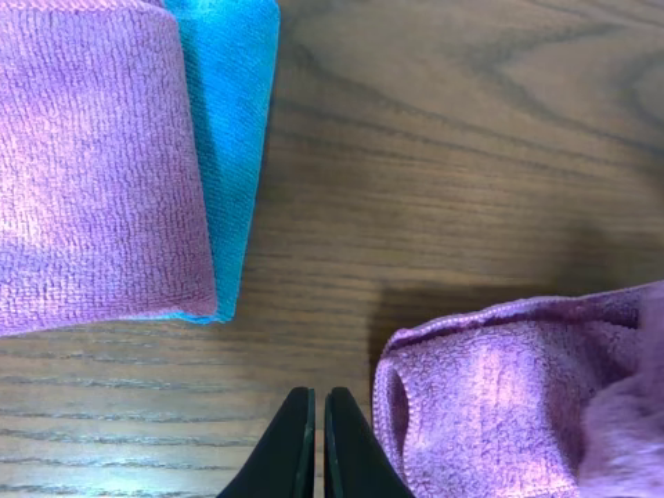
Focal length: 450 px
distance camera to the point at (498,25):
25.1 centimetres.
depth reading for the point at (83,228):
13.6 centimetres.
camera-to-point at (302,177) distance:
21.1 centimetres.
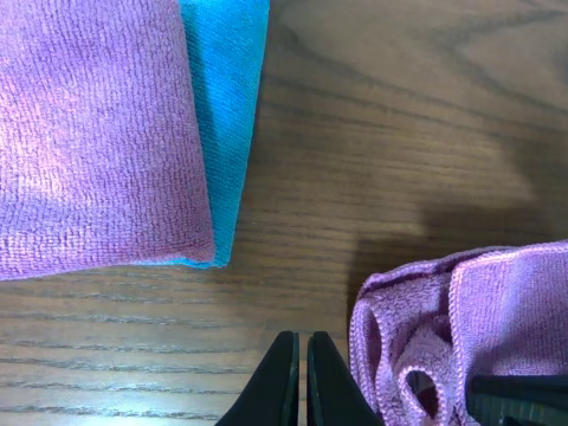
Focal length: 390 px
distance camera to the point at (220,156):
17.5 centimetres.
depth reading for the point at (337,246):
20.7 centimetres.
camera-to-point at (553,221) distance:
23.2 centimetres.
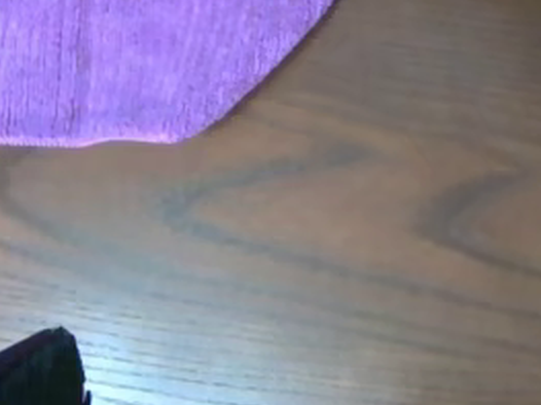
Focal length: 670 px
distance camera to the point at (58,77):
38.0 centimetres.
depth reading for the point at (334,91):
35.7 centimetres.
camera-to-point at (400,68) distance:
35.1 centimetres.
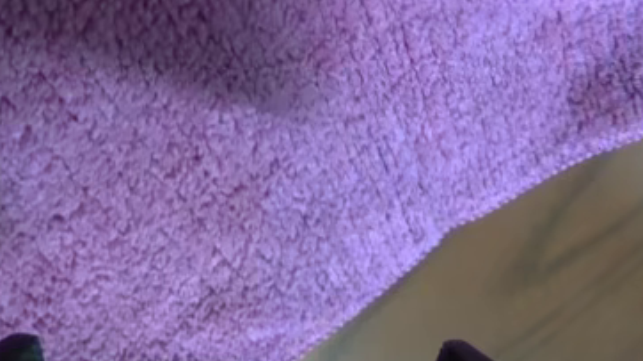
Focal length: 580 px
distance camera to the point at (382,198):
15.1 centimetres.
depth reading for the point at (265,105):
12.0 centimetres.
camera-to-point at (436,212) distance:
16.8 centimetres.
